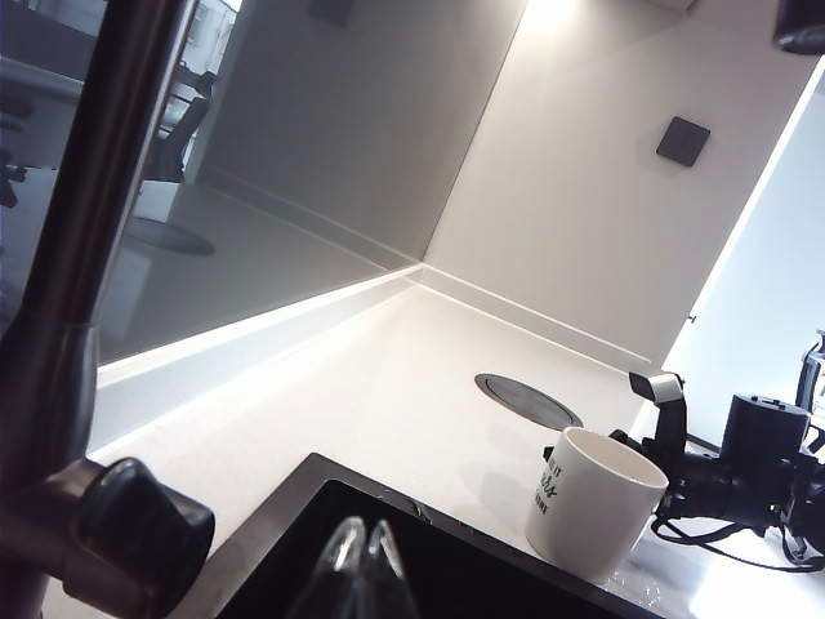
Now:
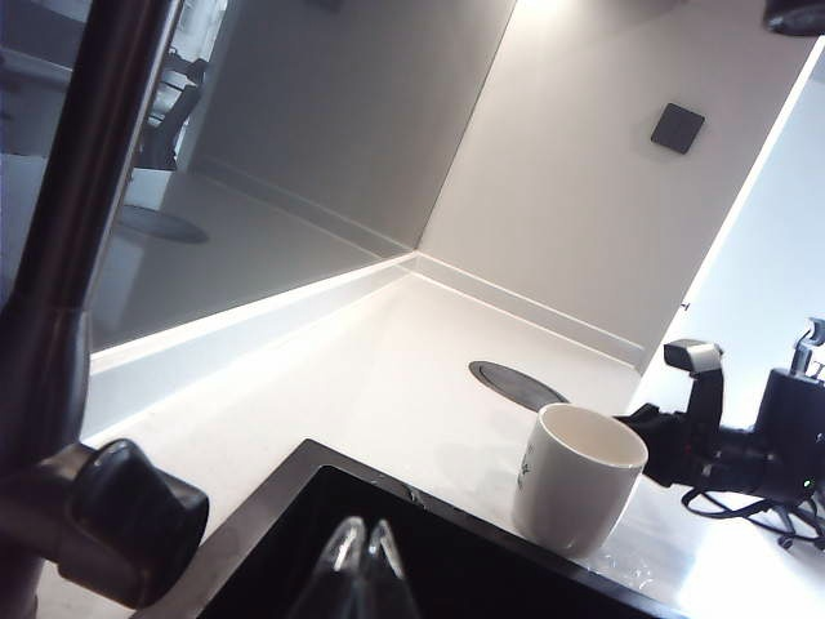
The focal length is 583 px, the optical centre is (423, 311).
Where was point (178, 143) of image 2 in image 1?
[186, 155]
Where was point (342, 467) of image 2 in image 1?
[348, 482]
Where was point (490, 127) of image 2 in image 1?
[495, 139]
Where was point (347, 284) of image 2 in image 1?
[353, 295]
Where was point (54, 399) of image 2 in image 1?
[61, 413]
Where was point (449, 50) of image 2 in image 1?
[455, 64]
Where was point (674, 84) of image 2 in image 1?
[679, 97]
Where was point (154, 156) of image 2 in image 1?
[162, 168]
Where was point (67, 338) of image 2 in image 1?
[75, 352]
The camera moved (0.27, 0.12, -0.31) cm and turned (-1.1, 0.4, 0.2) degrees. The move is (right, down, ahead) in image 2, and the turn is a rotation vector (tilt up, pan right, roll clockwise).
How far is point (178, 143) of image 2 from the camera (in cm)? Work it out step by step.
Match in image 1: (186, 155)
Lens distortion: small
Corrected for the turn = (186, 155) rotated by (1.1, -0.4, -0.2) degrees = (179, 143)
Shift in x = 179 - 178 = 1 px, too small to triangulate
Depth ≈ 39.3 cm
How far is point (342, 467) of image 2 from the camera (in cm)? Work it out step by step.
Match in image 1: (348, 482)
Lens distortion: small
Corrected for the turn = (348, 482) rotated by (1.1, -0.4, -0.2) degrees = (345, 470)
Shift in x = 345 - 342 = 3 px, too small to triangulate
Depth ≈ 45.5 cm
